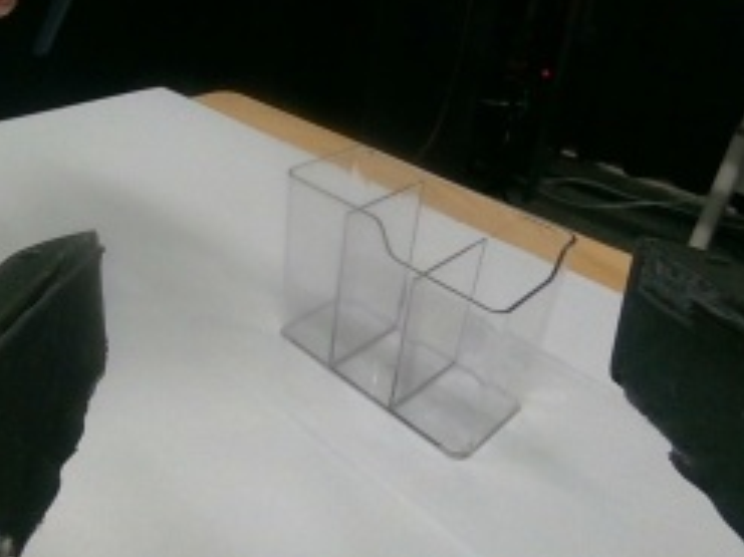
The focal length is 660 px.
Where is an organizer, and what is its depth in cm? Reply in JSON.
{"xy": [417, 296], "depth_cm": 28.7}
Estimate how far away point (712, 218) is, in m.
1.550
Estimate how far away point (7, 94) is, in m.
1.360
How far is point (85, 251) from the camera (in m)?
0.091
